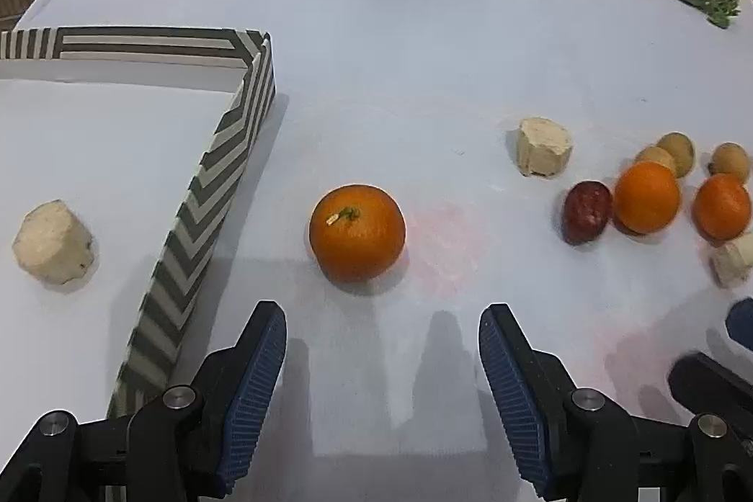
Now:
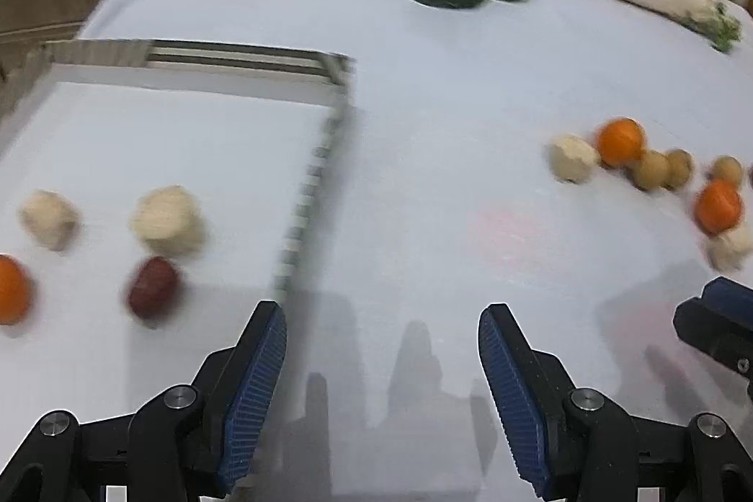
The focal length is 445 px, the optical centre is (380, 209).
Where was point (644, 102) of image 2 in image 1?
[628, 80]
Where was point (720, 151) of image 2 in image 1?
[722, 139]
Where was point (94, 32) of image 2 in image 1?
[25, 22]
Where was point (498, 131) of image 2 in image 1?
[450, 114]
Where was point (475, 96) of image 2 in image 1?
[424, 74]
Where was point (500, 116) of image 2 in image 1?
[454, 96]
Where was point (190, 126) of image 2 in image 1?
[96, 121]
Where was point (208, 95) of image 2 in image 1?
[119, 85]
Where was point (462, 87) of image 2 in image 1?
[410, 63]
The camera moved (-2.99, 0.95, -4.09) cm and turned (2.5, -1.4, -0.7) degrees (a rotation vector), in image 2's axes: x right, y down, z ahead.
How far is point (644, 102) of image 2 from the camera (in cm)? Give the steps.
In image 1: (628, 80)
Lens distortion: too large to triangulate
Depth ≈ 29.2 cm
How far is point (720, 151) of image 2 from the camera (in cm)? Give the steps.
In image 1: (722, 139)
Lens distortion: too large to triangulate
Depth ≈ 27.1 cm
